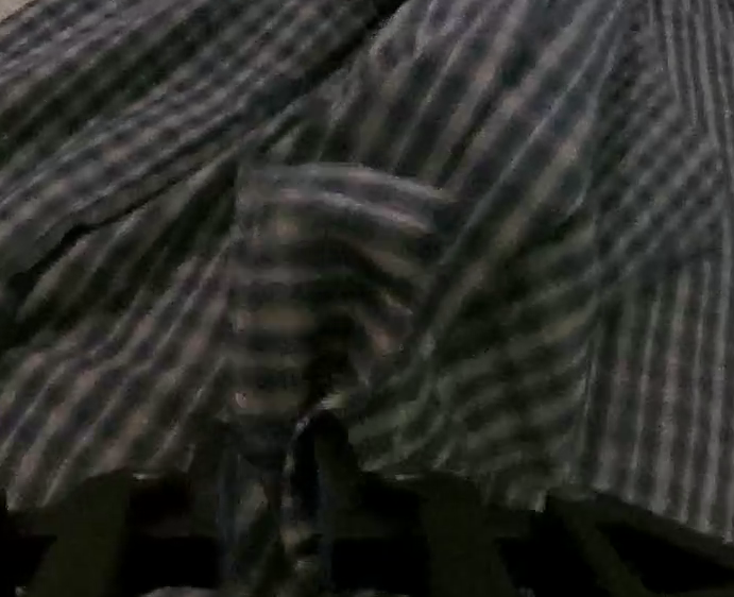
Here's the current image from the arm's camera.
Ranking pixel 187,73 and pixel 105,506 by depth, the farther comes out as pixel 187,73.
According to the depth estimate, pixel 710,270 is 0.244 m from the camera.
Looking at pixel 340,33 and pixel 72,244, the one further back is pixel 340,33.
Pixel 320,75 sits 0.261 m from the camera.
